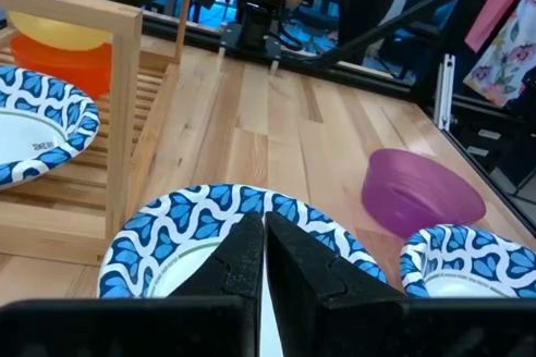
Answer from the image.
Pretend the robot grabs the orange bowl @ [78, 66] and brings it to the purple bowl @ [441, 199]. Does the gripper carry it left or right in the frame?
Right.
On screen, relative to the purple bowl @ [441, 199], is the orange bowl @ [78, 66] up or down?
Up.
Assess: does a 39 centimetres forward motion of the gripper leave the fingertips short of the purple bowl @ [441, 199]?
No.
